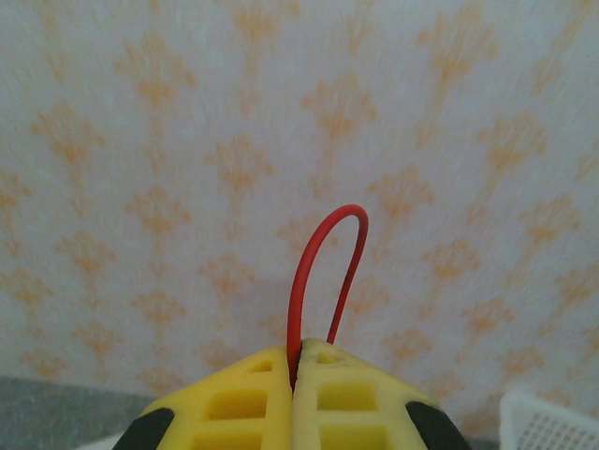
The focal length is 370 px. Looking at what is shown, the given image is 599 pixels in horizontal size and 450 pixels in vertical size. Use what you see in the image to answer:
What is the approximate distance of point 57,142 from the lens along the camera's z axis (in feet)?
1.004

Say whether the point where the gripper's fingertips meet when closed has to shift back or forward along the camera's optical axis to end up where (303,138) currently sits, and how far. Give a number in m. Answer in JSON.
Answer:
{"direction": "forward", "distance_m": 0.206}

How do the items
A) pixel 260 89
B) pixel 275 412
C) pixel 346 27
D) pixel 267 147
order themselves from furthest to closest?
pixel 267 147 > pixel 260 89 > pixel 346 27 > pixel 275 412

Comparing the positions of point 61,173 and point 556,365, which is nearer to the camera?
point 61,173

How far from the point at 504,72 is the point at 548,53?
0.099 feet

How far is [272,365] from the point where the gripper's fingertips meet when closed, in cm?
1.6

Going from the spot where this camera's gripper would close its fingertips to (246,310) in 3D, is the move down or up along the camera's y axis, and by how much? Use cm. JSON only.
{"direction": "down", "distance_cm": 5.8}

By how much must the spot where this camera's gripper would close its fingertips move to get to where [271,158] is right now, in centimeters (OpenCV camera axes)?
(-2.1, -9.1, 21.6)

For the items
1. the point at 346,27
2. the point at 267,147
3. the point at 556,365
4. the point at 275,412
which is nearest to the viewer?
the point at 275,412

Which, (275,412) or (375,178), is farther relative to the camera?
(375,178)

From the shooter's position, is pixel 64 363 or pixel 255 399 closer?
pixel 255 399

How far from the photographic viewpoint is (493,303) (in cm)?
38.9

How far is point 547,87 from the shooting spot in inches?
10.74

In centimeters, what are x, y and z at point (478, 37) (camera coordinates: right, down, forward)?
(12.9, -13.3, 25.7)

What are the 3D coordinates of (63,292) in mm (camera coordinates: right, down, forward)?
(-252, 73, 396)

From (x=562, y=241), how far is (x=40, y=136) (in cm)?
47.5

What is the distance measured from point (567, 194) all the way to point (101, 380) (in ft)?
1.837

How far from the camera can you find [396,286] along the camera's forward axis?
0.380 metres

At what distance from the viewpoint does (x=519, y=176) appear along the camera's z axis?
1.021 ft

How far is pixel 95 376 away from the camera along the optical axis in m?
0.469

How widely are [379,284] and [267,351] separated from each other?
310 millimetres

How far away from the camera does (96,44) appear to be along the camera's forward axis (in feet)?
0.871

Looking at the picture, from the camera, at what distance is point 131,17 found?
25.6cm

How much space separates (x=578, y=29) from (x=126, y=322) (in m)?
0.488

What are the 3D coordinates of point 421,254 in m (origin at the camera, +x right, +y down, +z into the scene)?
(0.123, 0.028, 0.358)

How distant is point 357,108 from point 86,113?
0.216m

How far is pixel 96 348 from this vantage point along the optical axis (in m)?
0.441
